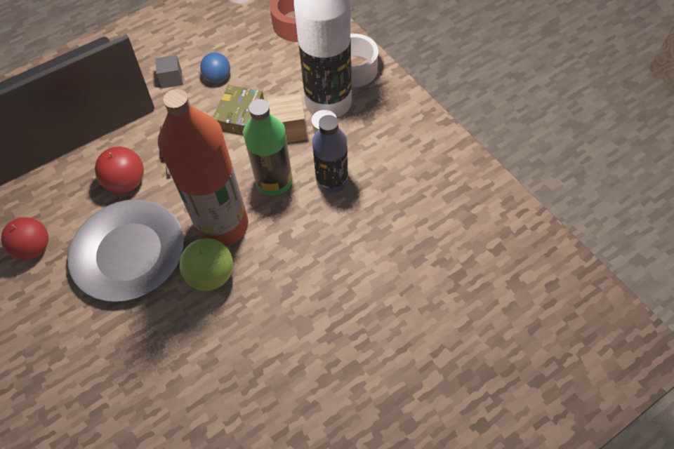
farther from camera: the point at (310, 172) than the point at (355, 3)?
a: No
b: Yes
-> a: No
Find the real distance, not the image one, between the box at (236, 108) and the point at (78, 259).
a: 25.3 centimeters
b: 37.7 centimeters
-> b: 37.7 centimeters
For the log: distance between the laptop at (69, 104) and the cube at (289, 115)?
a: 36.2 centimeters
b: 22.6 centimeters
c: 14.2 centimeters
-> a: 36.2 centimeters
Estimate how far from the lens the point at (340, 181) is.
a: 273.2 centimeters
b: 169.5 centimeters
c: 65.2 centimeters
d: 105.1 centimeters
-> d: 105.1 centimeters
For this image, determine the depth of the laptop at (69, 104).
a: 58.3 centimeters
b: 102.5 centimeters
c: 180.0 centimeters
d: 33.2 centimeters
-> b: 102.5 centimeters
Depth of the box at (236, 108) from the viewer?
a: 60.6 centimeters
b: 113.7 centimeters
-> b: 113.7 centimeters
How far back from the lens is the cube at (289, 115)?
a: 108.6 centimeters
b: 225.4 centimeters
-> a: 108.6 centimeters
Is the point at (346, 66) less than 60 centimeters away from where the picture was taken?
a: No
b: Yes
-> a: No
